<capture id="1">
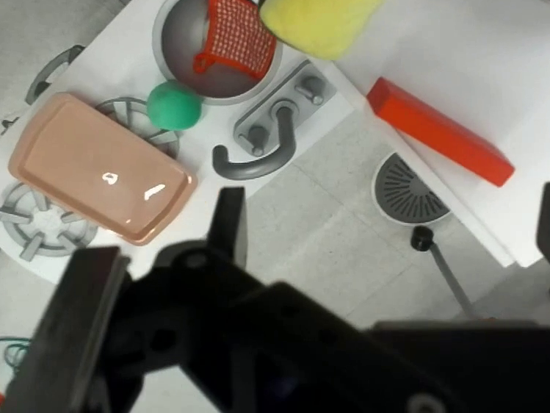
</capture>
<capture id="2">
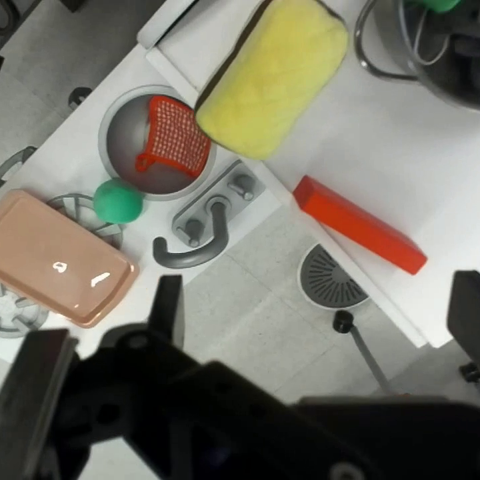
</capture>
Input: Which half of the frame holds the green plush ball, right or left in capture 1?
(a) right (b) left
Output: b
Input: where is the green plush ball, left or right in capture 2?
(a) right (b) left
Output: b
